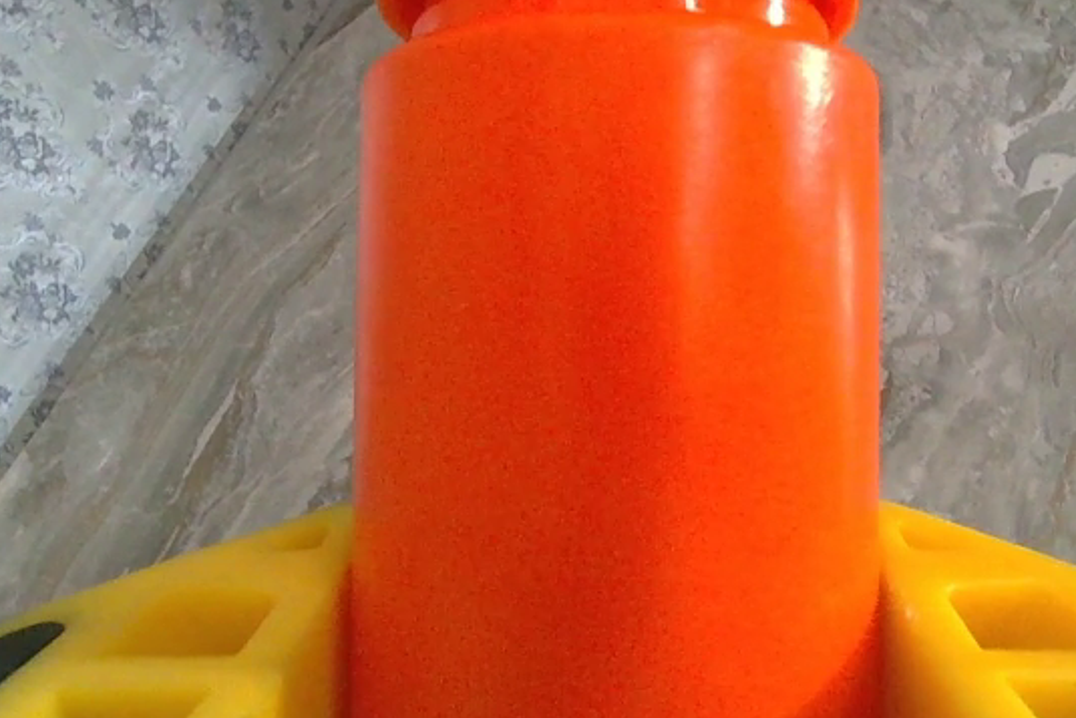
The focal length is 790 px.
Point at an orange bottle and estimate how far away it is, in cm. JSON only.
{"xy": [618, 298], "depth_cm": 5.9}
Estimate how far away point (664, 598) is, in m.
0.06
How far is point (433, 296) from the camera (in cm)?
6.2
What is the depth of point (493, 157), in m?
0.06
